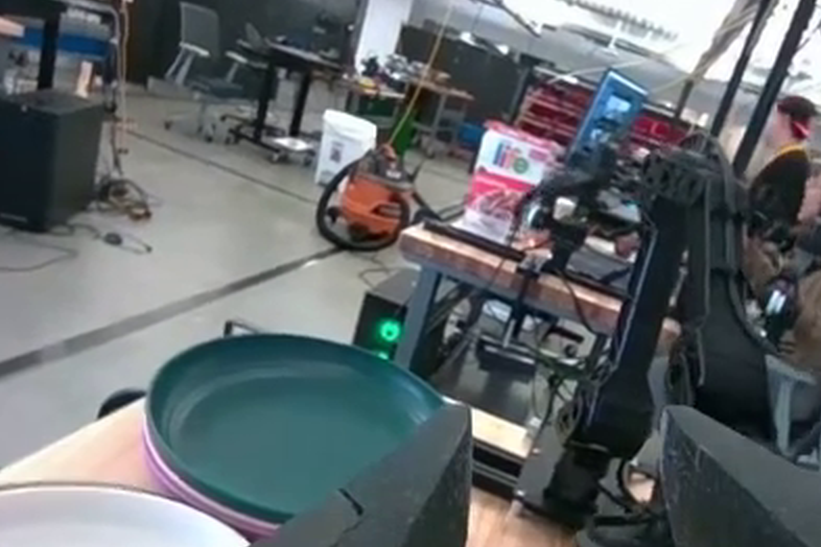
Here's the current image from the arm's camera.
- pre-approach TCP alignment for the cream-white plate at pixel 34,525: 240 mm left, then 146 mm down
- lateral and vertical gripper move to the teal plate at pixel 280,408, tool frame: 175 mm left, then 165 mm down
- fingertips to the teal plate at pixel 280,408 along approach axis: 326 mm
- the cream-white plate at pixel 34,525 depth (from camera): 319 mm
